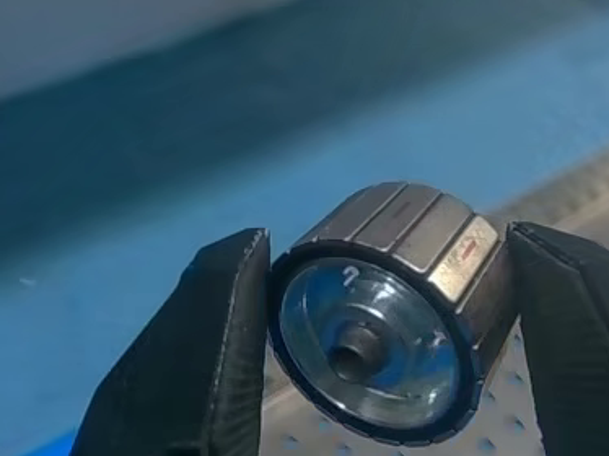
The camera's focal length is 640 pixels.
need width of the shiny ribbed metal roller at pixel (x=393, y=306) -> 3.6 cm.
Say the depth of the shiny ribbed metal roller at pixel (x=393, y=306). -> 9.5 cm.
